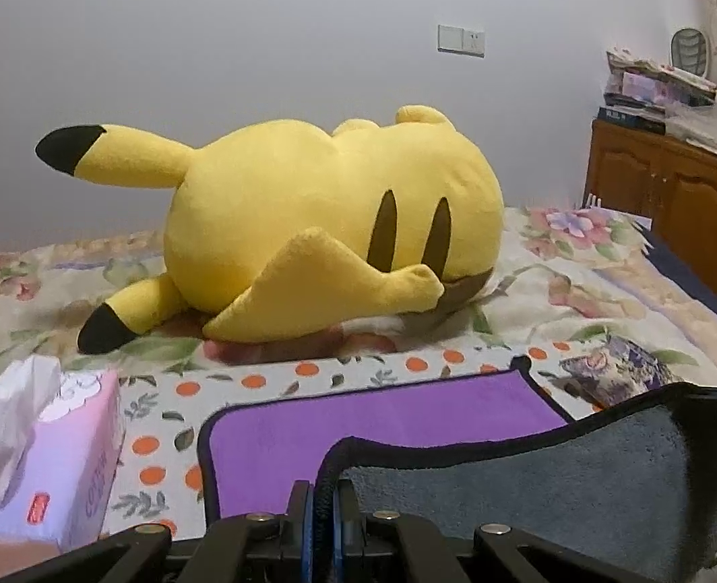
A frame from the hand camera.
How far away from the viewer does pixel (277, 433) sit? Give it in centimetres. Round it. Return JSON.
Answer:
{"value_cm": 36}
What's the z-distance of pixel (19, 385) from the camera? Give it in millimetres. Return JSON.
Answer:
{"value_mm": 224}
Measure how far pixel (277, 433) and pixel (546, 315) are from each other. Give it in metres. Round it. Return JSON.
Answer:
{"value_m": 0.42}
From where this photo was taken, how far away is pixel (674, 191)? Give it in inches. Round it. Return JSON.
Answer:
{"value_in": 55}
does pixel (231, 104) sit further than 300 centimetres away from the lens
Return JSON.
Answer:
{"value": false}
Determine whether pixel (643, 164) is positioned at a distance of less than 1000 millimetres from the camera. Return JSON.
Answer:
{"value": false}
